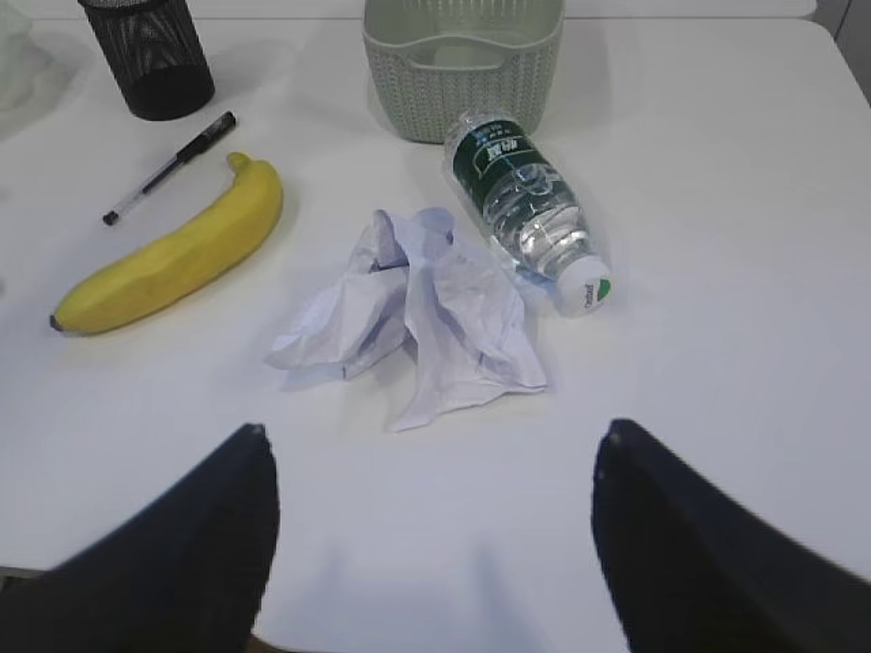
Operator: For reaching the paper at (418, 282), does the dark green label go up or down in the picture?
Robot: Down
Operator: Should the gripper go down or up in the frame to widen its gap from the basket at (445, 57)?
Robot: Down
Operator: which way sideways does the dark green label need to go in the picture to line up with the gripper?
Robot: Left
